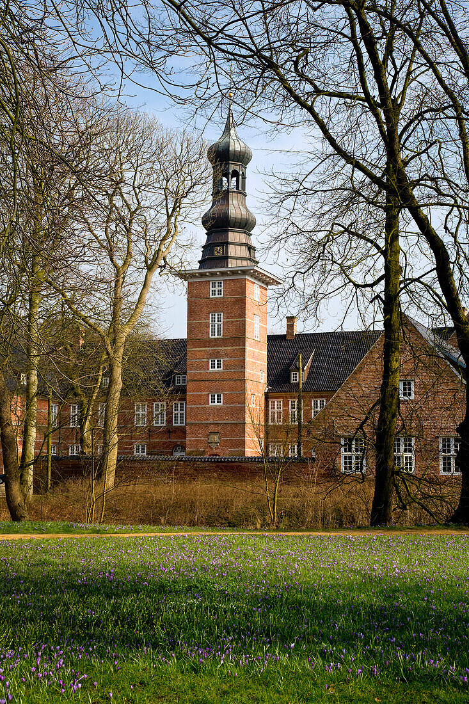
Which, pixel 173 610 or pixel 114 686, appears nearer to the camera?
pixel 114 686

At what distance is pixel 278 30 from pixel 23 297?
4.00 meters

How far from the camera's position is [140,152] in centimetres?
2470

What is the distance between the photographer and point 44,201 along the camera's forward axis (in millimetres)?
5984

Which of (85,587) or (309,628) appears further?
(85,587)

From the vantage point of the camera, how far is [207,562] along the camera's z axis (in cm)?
837

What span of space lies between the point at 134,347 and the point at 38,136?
20003mm

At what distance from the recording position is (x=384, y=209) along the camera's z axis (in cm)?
1293

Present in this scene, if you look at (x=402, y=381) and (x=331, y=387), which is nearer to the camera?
(x=402, y=381)

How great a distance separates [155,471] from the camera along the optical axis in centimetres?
2969

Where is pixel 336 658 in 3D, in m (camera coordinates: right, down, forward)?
(0.69, 2.08, 4.48)

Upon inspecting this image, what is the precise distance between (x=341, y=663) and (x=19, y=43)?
17.1ft

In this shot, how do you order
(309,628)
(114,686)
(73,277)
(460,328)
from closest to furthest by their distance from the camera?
(114,686) < (309,628) < (73,277) < (460,328)

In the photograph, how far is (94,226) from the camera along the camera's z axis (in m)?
7.61

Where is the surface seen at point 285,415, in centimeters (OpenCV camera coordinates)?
(414, 510, 5347)

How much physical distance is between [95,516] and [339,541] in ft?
36.1

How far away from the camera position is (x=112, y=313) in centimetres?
1870

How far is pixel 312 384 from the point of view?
54.3 m

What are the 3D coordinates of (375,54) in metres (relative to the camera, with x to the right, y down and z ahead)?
(2.78, -5.84, 12.99)

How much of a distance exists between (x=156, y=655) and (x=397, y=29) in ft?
37.6

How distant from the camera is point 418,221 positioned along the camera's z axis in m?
13.8

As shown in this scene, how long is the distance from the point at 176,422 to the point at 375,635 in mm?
50721

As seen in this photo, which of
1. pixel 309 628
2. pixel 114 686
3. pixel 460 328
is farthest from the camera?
pixel 460 328
